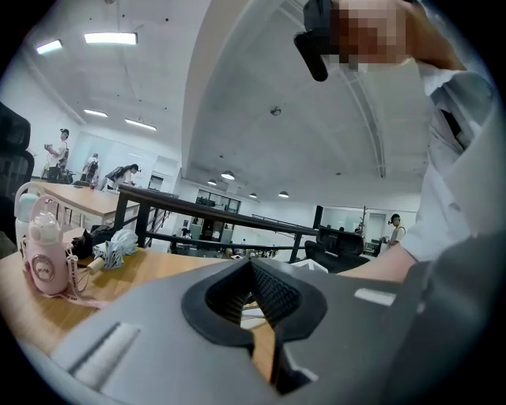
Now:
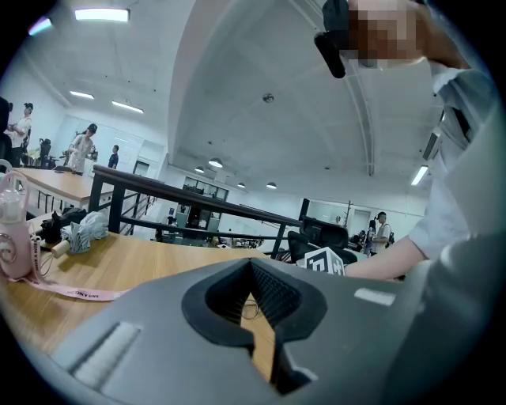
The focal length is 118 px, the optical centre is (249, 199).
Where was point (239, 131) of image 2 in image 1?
[249, 144]
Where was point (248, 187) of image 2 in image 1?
[260, 197]
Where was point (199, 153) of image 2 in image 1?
[211, 166]
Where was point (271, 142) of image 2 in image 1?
[281, 152]
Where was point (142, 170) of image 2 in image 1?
[157, 184]
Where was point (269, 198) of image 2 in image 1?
[282, 207]
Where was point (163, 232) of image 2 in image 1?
[177, 244]
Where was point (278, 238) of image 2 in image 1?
[295, 248]
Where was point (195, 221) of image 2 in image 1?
[209, 233]
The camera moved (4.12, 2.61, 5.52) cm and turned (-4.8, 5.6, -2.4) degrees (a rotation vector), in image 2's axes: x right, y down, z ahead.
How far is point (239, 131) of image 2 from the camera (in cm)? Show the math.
Match in image 1: (249, 144)
Lens distortion: too large to triangulate
Depth ~ 399.4 cm
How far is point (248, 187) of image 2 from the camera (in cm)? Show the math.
Match in image 1: (260, 197)
Lens distortion: small
Without the rotation = (260, 197) rotated by (4.8, -5.6, 2.4) degrees = (249, 187)
Shift in x = 249 - 248 = 1 px, too small to triangulate
Depth ~ 690.7 cm
